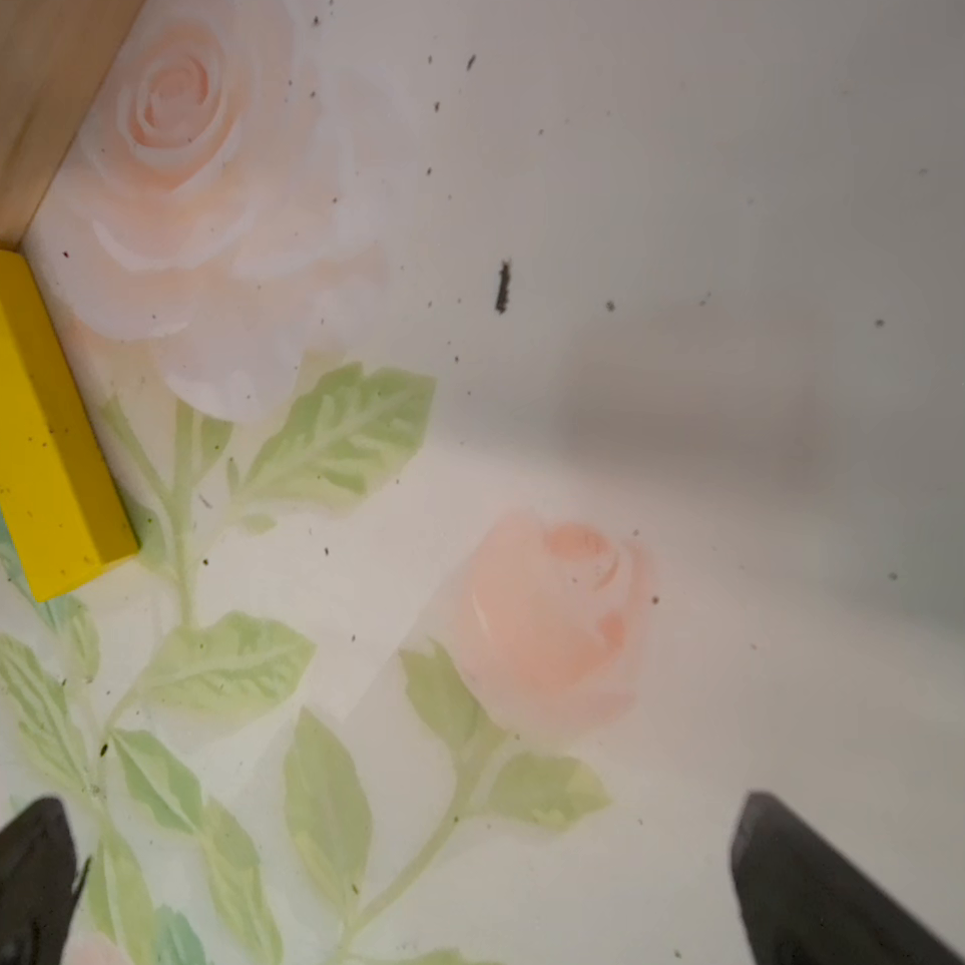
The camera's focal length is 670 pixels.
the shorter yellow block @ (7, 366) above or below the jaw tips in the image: above
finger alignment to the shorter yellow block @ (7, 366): left 0.112 m; up 0.020 m
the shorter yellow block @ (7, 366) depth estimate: 0.190 m
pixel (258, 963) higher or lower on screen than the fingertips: lower
